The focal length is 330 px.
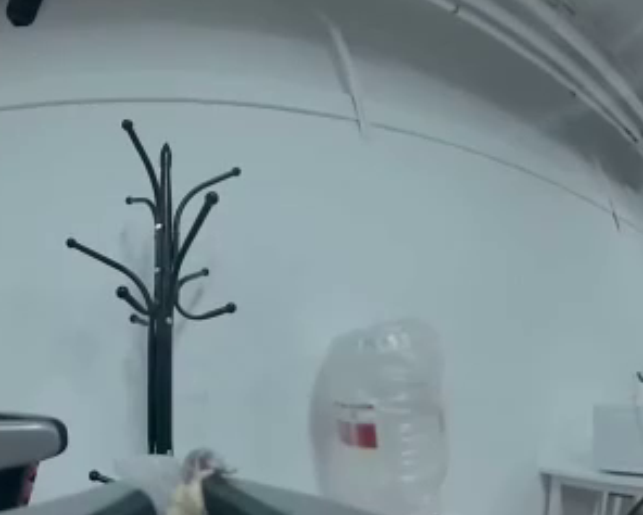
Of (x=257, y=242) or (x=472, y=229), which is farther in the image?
(x=472, y=229)

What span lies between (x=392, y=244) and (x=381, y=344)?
0.524 m

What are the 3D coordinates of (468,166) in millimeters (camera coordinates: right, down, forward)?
(687, -420, 1611)

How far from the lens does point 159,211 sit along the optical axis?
60.3cm

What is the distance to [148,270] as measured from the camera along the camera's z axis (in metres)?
0.778

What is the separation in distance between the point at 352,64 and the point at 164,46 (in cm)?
81.2

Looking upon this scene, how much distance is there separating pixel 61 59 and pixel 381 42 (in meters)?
1.524

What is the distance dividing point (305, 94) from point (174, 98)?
497 mm

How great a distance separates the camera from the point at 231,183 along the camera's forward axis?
0.983 meters

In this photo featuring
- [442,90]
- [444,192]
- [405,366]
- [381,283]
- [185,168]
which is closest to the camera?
[405,366]

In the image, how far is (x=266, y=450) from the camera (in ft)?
2.504

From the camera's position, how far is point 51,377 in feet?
1.856

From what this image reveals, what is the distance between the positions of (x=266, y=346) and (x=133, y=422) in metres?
0.404

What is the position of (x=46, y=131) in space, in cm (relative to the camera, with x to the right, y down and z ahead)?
(-79.8, -44.7, 76.7)

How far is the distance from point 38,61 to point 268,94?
861mm

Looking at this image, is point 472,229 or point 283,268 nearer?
point 283,268

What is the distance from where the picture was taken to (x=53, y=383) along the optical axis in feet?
1.848

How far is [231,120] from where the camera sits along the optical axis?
1071mm

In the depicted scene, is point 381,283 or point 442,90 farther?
point 442,90

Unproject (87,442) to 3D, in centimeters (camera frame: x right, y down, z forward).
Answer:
(-52.5, 44.3, 55.9)

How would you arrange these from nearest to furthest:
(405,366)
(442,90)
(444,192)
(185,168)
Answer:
(405,366)
(185,168)
(444,192)
(442,90)

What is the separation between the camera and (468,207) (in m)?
1.492

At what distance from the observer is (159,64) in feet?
3.412
